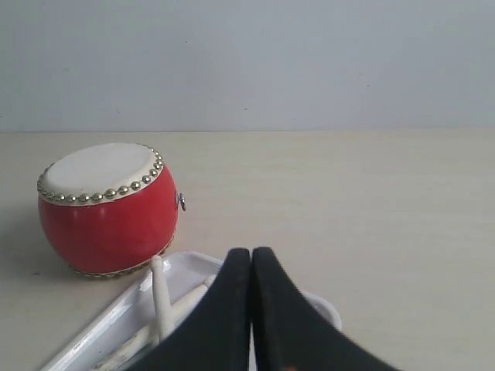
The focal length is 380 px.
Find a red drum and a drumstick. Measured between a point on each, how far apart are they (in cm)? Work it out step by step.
Red drum: pixel (109, 209), depth ≈ 35.5 cm
Drumstick: pixel (161, 302), depth ≈ 33.0 cm
Offset in the image plane ≈ 9.4 cm
Depth offset = 35.5 − 33.0 = 2.5 cm
Total distance = √(offset in the image plane² + depth offset²) = √(9.4² + 2.5²) = 9.7 cm
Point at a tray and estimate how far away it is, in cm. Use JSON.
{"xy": [117, 317], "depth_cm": 34.8}
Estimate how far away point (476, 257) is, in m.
0.386
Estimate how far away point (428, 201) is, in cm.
47.8
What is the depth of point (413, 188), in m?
0.505
